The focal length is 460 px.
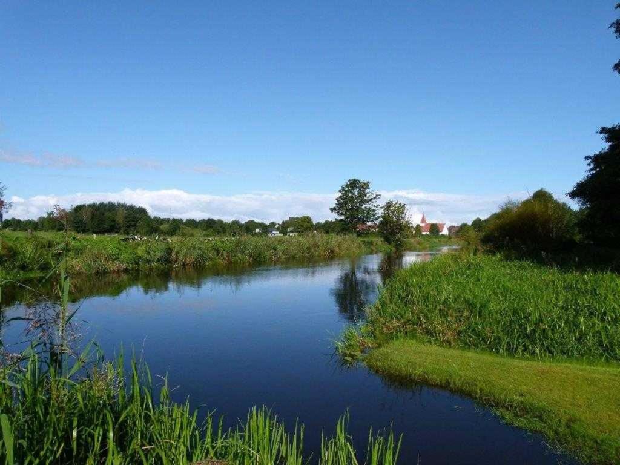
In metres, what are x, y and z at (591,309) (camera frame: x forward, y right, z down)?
(10.44, 6.36, 1.75)

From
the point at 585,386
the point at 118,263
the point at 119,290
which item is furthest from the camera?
the point at 118,263

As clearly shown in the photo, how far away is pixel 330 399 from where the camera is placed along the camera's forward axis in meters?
8.89

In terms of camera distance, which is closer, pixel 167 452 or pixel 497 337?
pixel 167 452

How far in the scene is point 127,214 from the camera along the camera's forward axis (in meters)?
65.7

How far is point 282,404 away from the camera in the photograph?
8656 millimetres

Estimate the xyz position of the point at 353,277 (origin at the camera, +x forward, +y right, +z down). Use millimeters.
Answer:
(28062, 2669, 2706)

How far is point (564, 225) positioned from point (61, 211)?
23.9 m

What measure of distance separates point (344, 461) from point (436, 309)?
785 cm

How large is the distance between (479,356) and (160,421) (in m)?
7.33

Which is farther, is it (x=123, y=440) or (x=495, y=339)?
(x=495, y=339)

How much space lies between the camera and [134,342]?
12711mm

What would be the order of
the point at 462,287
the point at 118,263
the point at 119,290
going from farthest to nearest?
the point at 118,263 → the point at 119,290 → the point at 462,287

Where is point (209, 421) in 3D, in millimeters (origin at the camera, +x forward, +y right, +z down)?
(4949, -1075, 2029)

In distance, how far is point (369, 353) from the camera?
36.7 ft

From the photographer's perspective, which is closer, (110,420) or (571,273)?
(110,420)

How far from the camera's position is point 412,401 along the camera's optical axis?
8.70 m

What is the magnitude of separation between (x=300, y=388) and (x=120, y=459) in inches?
235

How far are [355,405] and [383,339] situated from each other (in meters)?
3.48

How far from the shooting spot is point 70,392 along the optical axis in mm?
4816

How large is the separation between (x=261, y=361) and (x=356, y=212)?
5389 centimetres

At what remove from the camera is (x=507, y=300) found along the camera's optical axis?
1137 centimetres

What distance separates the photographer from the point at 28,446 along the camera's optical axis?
13.0ft
